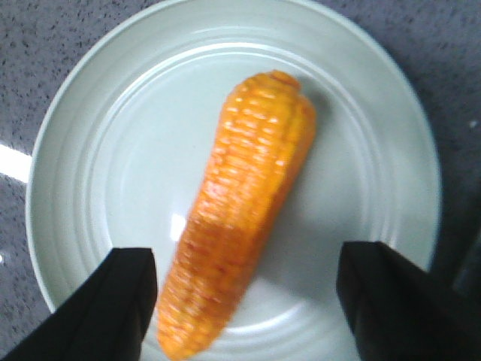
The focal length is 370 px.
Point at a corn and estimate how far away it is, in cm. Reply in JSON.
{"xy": [266, 128], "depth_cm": 14.5}
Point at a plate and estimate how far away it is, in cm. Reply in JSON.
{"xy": [122, 146], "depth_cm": 20.5}
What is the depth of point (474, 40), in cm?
16.8
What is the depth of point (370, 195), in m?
0.17
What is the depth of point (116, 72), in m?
0.20
